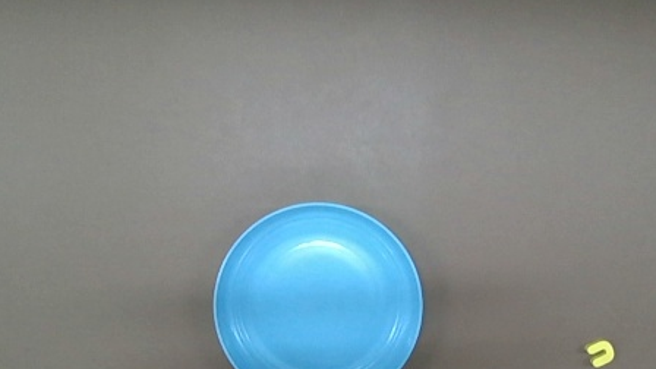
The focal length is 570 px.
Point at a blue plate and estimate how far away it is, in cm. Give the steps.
Location: (318, 286)
Endpoints: (214, 306), (422, 306)
Size in the image = 422 - 214 = 208 px
Real size ≈ 19.8 cm
Depth = focal length × real size / size in the image = 570 × 19.8 / 208 = 54.3 cm
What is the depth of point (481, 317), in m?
0.57
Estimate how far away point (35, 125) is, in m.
0.55
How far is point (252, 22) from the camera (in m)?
0.55
